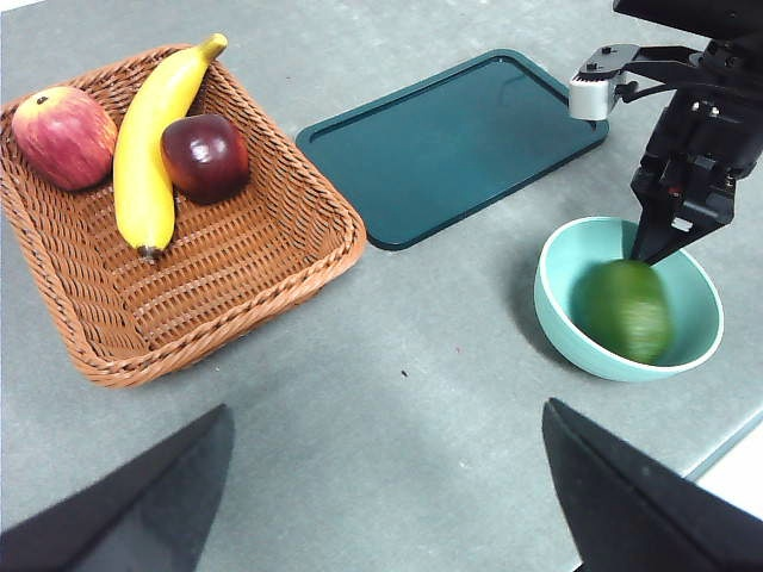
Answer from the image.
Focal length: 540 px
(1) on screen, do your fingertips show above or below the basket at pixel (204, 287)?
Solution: below
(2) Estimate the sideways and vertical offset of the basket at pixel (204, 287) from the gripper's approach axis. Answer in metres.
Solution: left 0.138, then down 0.070
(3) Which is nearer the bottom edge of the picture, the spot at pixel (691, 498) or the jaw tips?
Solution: the spot at pixel (691, 498)
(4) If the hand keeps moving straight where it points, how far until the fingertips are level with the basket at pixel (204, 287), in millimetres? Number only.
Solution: 270
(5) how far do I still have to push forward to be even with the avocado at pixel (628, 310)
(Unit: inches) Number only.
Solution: 8.6
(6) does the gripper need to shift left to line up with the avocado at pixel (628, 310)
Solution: nope
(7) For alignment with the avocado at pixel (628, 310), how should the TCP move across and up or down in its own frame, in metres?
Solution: right 0.153, then down 0.067
